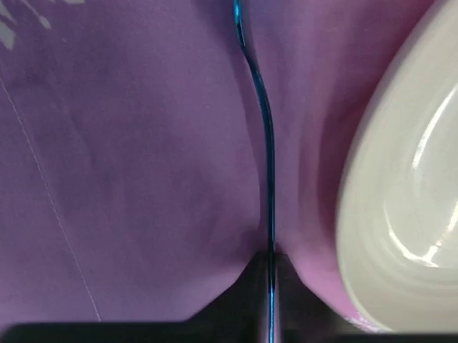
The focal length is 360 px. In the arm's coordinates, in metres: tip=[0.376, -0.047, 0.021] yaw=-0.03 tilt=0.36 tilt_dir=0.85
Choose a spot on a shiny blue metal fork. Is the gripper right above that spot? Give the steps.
Shiny blue metal fork: at (242, 31)
Spot straight below the gripper: (270, 262)
Error right in the picture ≈ -0.008 m
Error up in the picture ≈ 0.088 m
Picture right, in the arm's axes = (cos(yaw), sin(yaw)) = (cos(-0.03), sin(-0.03)) = (1.000, -0.030)
Picture up, in the arm's axes = (-sin(yaw), cos(yaw)) = (0.030, 1.000)
Move = error right × picture right + error up × picture up = -0.008 × (1.000, -0.030) + 0.088 × (0.030, 1.000) = (-0.005, 0.088) m
Target = tip + move = (0.376, -0.047) + (-0.005, 0.088) = (0.371, 0.041) m
Length of the move = √((-0.005)² + 0.088²) = 0.088 m
Lined up (within 0.02 m)? 0.088 ≥ 0.02, so no
